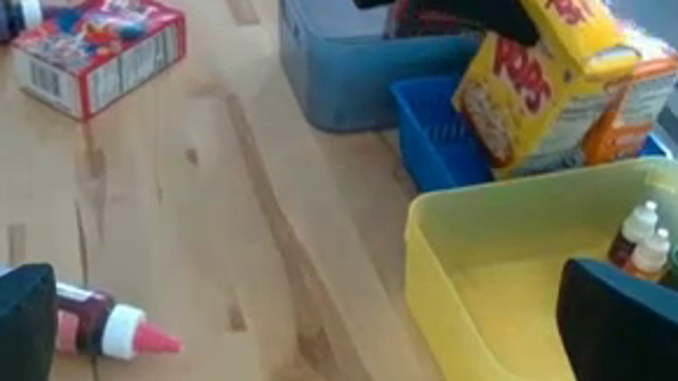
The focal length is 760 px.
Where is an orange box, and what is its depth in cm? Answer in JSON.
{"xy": [641, 101], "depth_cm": 43.9}
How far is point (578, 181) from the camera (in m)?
0.45
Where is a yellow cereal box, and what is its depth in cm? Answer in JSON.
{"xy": [557, 54], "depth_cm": 41.5}
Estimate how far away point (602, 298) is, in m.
0.10
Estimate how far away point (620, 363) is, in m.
0.09
